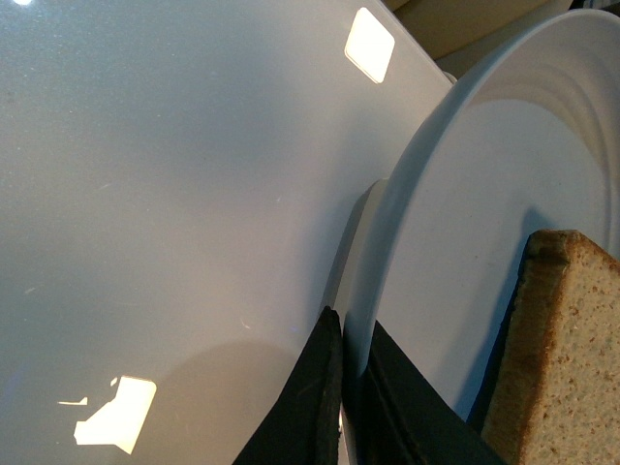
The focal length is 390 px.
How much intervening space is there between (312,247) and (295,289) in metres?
0.051

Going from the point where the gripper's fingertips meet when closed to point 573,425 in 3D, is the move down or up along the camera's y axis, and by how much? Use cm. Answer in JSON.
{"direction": "down", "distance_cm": 4.6}

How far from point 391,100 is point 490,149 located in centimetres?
42.3

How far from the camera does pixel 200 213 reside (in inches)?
14.24

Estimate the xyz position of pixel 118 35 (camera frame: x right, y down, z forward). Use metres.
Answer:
(-0.159, -0.169, 0.320)

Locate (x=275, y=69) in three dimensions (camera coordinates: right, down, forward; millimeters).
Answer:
(-36, -181, 413)

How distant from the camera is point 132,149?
32.6cm

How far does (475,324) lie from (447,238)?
37 mm

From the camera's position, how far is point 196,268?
358mm

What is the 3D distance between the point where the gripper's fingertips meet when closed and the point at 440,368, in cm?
5.2

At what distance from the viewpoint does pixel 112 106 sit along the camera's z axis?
317 millimetres

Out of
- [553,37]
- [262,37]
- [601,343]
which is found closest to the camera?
[553,37]

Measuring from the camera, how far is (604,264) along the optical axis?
15.4 centimetres

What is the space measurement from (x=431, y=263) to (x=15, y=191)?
0.298m

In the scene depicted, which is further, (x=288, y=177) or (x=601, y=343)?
(x=288, y=177)

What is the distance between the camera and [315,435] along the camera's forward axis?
0.202 feet

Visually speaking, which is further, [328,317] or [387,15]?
[387,15]

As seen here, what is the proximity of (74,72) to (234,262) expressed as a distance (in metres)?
0.206

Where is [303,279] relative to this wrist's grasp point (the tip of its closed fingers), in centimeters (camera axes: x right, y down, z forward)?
(-1.5, 2.4, 32.7)

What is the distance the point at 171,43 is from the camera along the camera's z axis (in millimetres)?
347

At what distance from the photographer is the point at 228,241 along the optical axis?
14.86 inches

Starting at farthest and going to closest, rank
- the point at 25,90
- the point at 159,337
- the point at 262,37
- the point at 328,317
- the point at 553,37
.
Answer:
the point at 262,37
the point at 159,337
the point at 25,90
the point at 553,37
the point at 328,317

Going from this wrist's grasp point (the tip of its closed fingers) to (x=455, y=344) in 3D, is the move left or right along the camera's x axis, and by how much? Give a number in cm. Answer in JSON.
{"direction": "right", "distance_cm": 4.2}

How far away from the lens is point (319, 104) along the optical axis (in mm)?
447

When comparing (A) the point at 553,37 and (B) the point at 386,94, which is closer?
(A) the point at 553,37

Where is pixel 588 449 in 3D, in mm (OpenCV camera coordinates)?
(103, 78, 142)

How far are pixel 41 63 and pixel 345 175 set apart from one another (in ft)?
1.018
